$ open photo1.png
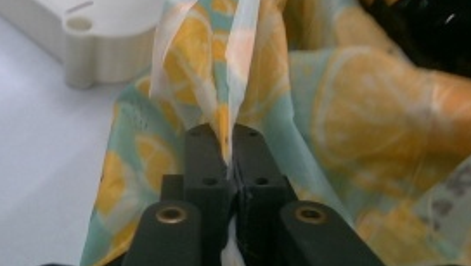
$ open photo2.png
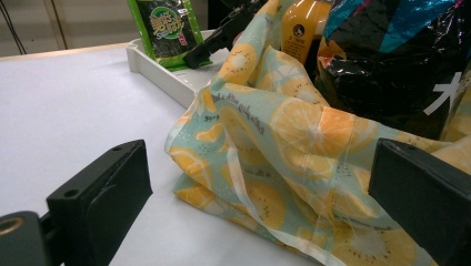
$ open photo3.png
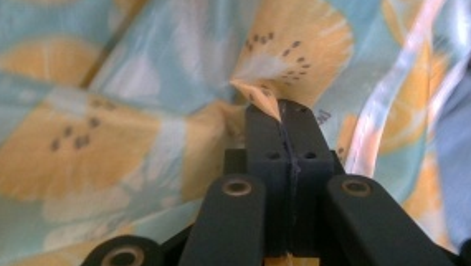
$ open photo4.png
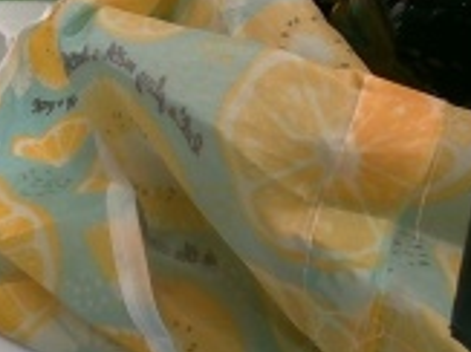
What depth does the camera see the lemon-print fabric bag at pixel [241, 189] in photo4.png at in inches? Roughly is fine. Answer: 5 in
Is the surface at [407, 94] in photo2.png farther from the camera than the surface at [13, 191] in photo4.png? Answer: No
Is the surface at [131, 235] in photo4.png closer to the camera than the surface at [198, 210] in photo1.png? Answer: No
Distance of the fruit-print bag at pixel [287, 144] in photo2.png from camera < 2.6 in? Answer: No
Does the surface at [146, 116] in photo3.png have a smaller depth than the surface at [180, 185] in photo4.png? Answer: Yes
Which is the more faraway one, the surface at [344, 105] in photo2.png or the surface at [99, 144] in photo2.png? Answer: The surface at [99, 144] in photo2.png
